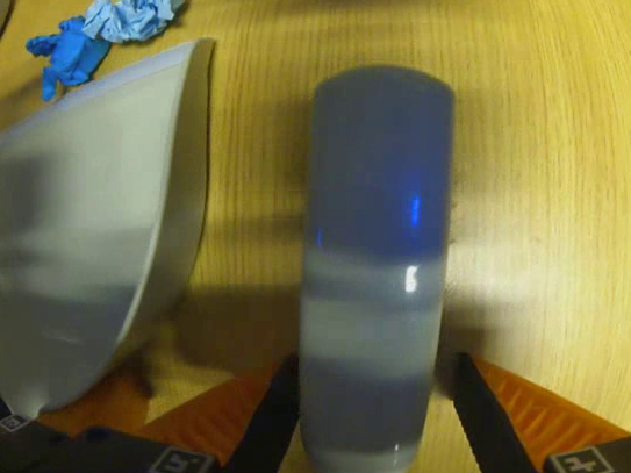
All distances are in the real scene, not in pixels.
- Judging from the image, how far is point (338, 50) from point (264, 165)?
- 64 mm
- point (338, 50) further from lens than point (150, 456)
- yes
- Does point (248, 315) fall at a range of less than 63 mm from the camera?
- no
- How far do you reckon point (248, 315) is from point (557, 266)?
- 130 mm
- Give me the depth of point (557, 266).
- 127 mm
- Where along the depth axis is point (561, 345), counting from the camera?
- 127 mm
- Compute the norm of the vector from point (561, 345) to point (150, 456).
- 157 mm
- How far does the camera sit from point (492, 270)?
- 132 mm
